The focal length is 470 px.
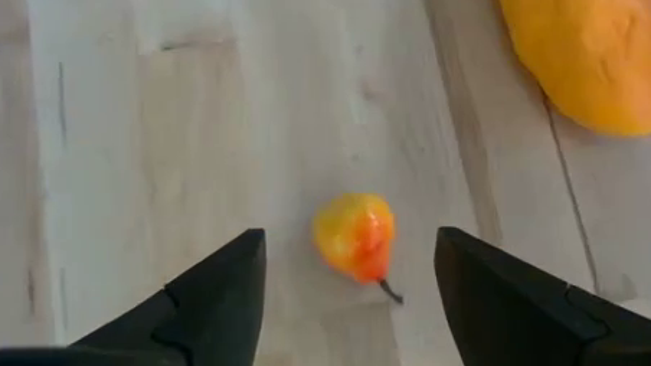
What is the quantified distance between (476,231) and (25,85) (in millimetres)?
203

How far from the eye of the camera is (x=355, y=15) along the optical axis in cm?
21.2

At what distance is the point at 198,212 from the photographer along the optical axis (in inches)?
7.66

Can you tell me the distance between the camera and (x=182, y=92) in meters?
0.20

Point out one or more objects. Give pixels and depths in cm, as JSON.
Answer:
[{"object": "tiny orange-red fruit", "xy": [355, 237], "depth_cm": 17.0}]

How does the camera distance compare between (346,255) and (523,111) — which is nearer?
(346,255)

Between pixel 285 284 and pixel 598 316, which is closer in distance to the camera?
pixel 598 316

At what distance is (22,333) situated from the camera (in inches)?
7.22

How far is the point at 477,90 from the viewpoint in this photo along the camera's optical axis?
0.689 ft

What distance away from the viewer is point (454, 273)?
96 millimetres

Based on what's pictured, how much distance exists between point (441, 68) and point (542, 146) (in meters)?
0.06

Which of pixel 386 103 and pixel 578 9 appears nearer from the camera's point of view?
pixel 578 9

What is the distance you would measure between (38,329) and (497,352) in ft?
0.59

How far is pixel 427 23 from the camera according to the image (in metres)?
0.21

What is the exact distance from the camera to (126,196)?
0.19 m

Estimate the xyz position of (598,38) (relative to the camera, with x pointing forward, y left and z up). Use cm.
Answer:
(16.8, -9.8, 5.2)

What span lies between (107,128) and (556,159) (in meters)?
0.20

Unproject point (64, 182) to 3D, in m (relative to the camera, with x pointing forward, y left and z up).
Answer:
(0.193, 0.109, 0.000)
